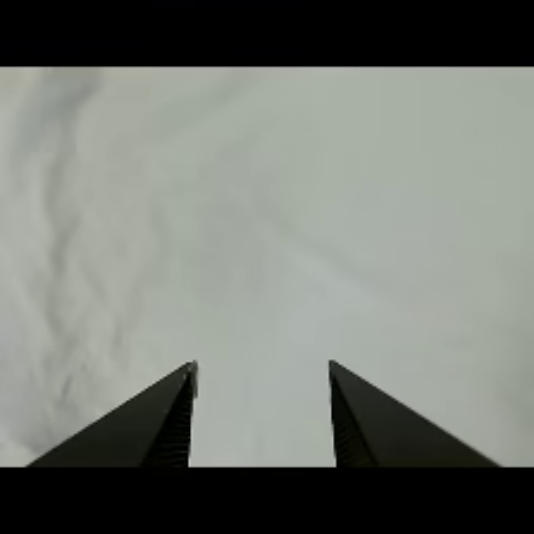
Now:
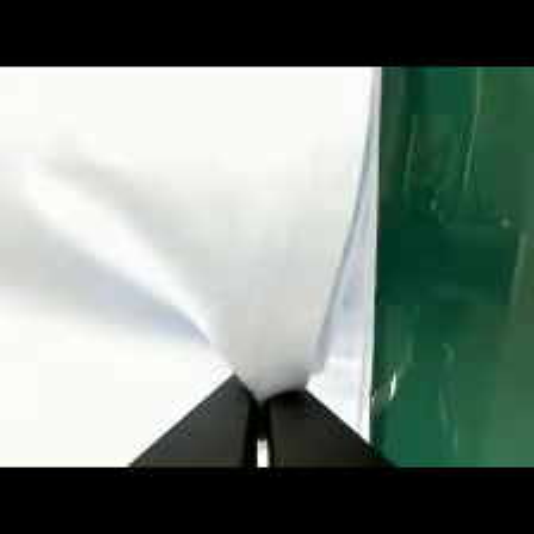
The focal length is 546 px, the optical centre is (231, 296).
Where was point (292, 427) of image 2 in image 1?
on the gripper
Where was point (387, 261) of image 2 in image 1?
out of view
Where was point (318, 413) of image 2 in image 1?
on the gripper
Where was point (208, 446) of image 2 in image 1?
on the gripper
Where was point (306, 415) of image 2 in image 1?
on the gripper
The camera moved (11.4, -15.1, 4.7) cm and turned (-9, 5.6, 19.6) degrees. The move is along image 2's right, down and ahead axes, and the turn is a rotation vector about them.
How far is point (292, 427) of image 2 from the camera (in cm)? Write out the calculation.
Same point in image 1: it moves with the camera, so can't triangulate
Depth ≈ 12.3 cm
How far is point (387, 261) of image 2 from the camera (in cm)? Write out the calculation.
Same point in image 1: out of view, so can't triangulate
Depth ≈ 21.3 cm
